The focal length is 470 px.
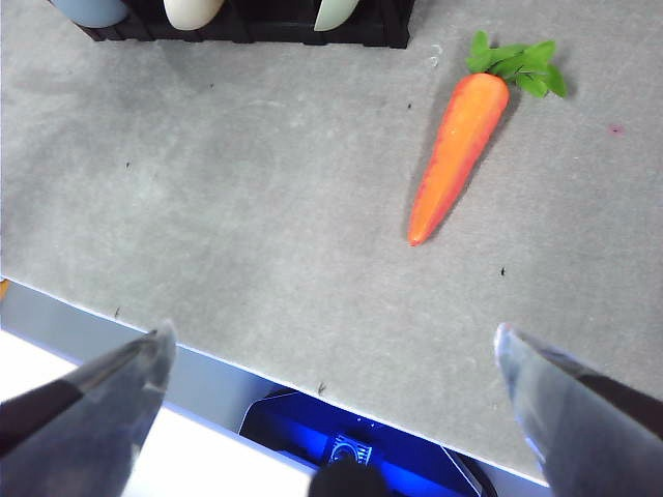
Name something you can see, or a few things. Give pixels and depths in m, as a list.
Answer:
- carrot (459, 155): 0.350 m
- rack (250, 26): 0.467 m

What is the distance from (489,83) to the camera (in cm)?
34.8

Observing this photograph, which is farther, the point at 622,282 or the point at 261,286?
the point at 261,286

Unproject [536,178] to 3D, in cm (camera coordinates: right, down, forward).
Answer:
(14.9, -5.2, 35.6)

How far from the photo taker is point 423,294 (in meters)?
0.36

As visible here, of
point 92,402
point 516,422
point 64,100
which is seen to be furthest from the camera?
point 64,100

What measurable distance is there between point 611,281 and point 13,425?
1.115ft

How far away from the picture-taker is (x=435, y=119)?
397 mm

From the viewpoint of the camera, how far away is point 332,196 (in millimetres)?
408

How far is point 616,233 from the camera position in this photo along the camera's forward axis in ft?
1.07

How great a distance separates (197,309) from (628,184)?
358 mm

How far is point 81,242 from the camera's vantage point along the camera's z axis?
486 millimetres

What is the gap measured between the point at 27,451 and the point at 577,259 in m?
0.34

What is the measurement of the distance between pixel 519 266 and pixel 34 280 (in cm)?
47.6

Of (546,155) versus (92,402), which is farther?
(546,155)

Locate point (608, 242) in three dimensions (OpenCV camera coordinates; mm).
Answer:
(187, -3, 327)

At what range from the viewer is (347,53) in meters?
0.45

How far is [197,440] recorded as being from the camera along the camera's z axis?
38.7 centimetres
